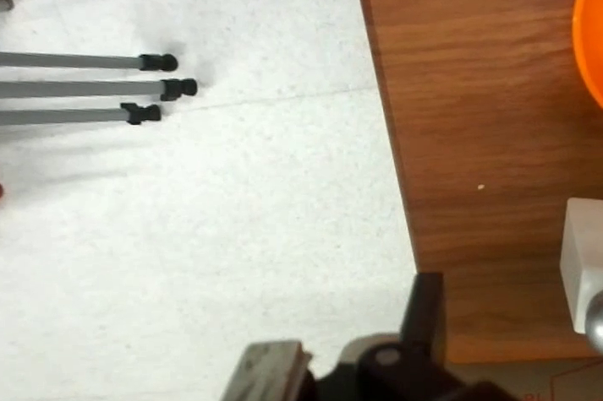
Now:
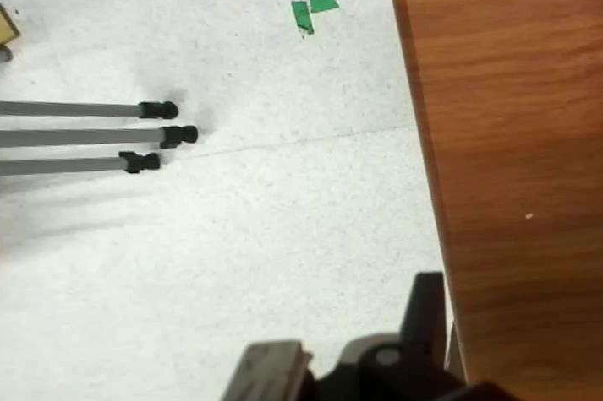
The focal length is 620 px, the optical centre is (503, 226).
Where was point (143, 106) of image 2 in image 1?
[143, 59]
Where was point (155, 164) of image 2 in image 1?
[156, 115]
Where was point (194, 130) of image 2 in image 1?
[193, 83]
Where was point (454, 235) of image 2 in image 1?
[415, 202]
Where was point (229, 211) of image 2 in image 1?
[229, 163]
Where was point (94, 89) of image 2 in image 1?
[95, 40]
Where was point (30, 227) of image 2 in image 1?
[36, 174]
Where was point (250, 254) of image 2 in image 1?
[250, 205]
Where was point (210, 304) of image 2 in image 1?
[211, 252]
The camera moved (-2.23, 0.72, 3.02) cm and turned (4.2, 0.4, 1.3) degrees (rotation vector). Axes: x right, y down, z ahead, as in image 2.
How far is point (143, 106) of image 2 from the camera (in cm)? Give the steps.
Match in image 1: (143, 59)
Lens distortion: small
With the camera's turn undone = (143, 59) rotated by (-4.2, -0.4, -1.3) degrees = (140, 114)
Shift in y = 114 - 106 = 8 px, too small to triangulate
Estimated depth ~ 94.3 cm
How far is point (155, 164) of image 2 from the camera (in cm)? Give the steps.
Match in image 1: (156, 115)
Lens distortion: small
With the camera's turn undone = (156, 115) rotated by (-4.2, -0.4, -1.3) degrees = (152, 169)
Shift in y = 169 - 164 = 5 px, too small to triangulate
Estimated depth ~ 99.5 cm
